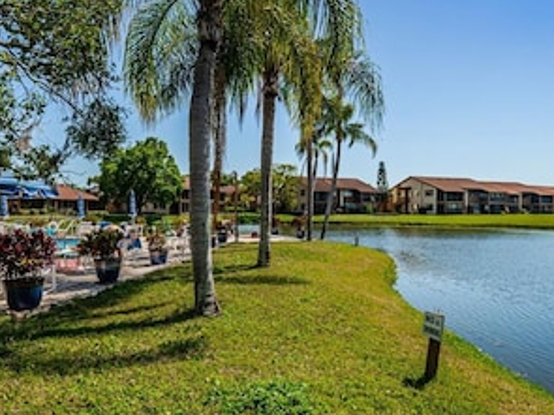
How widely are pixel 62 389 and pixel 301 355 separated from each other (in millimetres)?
2912

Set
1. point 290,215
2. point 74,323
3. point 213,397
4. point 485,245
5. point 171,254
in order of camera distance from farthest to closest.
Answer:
point 290,215 > point 485,245 > point 171,254 > point 74,323 > point 213,397

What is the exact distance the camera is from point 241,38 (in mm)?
11609

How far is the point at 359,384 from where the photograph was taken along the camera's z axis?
619 cm

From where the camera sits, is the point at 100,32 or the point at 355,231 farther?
the point at 355,231

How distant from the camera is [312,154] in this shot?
2550 centimetres

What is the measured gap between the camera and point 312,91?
1067cm

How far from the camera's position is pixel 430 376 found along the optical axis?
21.5ft

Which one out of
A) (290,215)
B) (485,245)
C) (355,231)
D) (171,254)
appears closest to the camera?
(171,254)

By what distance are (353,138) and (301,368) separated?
2506cm

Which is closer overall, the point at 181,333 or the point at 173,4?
the point at 181,333

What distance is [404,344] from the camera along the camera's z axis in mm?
8194

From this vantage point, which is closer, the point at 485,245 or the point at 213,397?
the point at 213,397

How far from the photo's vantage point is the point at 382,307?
11108mm

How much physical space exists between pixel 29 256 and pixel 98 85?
3223mm

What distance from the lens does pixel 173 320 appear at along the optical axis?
837cm

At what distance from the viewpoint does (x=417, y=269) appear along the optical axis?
2219 cm

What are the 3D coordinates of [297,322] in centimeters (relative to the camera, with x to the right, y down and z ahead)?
(35, 185, 873)

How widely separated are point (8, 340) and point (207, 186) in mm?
3406

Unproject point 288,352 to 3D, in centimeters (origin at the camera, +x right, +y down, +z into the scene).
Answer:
(16, 191, 715)

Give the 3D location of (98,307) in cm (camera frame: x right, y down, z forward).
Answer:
(-313, 171, 943)

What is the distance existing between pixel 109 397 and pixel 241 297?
4.96 m

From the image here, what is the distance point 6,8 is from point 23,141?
5.43 feet
